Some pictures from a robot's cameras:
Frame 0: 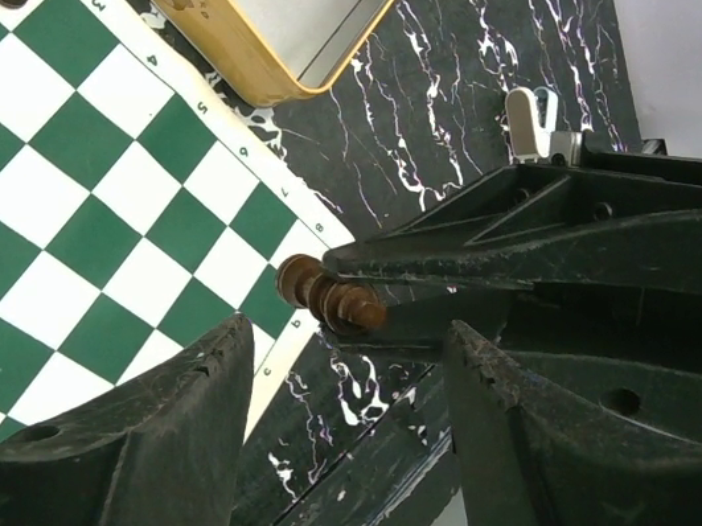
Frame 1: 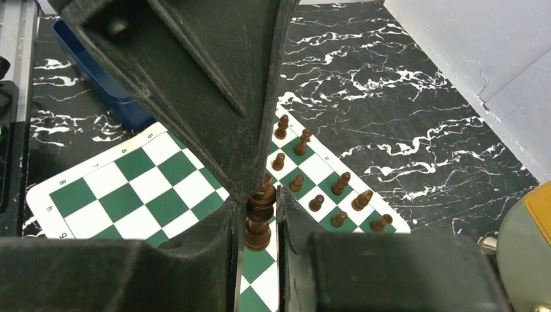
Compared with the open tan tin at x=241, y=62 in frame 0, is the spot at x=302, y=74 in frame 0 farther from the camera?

Yes

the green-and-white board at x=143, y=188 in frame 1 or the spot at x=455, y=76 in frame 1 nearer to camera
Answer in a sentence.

In the comparison between the green-and-white board at x=143, y=188 in frame 1 and the spot at x=455, y=76 in frame 1, the closer to the camera is the green-and-white board at x=143, y=188 in frame 1.

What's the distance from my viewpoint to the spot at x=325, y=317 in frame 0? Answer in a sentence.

The spot at x=325, y=317 in frame 0 lies at roughly 15.8 cm from the camera.

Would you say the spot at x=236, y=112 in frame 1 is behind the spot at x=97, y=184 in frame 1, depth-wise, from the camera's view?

No

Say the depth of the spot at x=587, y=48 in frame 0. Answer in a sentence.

The spot at x=587, y=48 in frame 0 is at a depth of 60.9 cm.

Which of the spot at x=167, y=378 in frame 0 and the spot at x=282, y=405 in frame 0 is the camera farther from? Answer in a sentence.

Given the spot at x=167, y=378 in frame 0 and the spot at x=282, y=405 in frame 0, the farther one from the lens is the spot at x=282, y=405 in frame 0.

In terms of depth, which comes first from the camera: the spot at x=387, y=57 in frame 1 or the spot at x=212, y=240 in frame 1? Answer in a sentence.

Comparing how far the spot at x=387, y=57 in frame 1 and the spot at x=212, y=240 in frame 1 are from the camera, the nearer is the spot at x=212, y=240 in frame 1.

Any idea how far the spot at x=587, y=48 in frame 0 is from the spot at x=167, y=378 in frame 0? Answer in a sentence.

Between the spot at x=587, y=48 in frame 0 and the spot at x=167, y=378 in frame 0, the distance is 63.7 cm.

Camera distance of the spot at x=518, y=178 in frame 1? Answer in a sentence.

Relative to the camera, the spot at x=518, y=178 in frame 1 sits at a depth of 45.1 cm.

